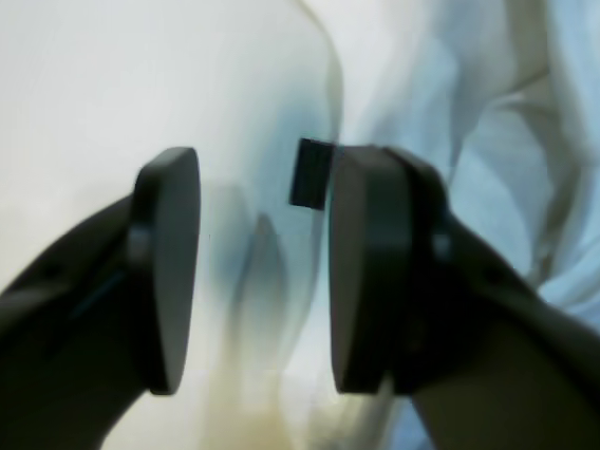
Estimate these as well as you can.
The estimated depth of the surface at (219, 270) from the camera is 17 centimetres.
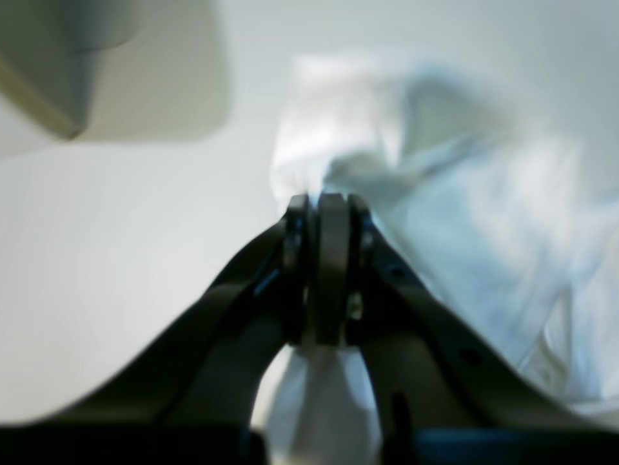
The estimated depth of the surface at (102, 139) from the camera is 33 centimetres.
